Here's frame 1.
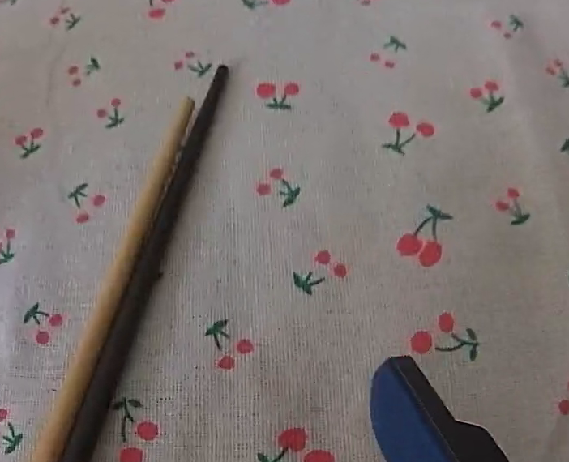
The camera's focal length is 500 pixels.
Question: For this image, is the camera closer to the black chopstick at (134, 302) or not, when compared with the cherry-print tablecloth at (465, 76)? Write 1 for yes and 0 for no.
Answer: 1

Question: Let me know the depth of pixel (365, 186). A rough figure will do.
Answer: Maybe 17 centimetres.

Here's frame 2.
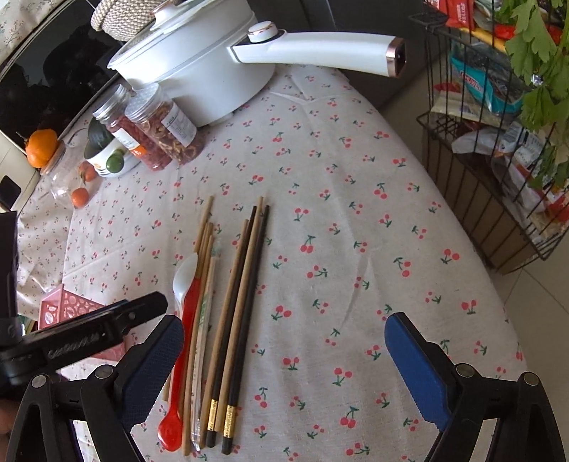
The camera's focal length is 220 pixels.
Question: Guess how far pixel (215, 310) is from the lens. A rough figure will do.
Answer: Somewhere near 24 centimetres.

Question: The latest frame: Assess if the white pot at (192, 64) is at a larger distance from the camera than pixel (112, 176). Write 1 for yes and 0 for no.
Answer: 0

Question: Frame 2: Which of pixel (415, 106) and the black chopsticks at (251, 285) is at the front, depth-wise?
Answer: The black chopsticks at (251, 285) is closest.

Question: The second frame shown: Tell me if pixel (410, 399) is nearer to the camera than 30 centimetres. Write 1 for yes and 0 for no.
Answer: 1

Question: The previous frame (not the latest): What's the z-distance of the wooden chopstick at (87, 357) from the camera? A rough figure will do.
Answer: That's 15 centimetres.

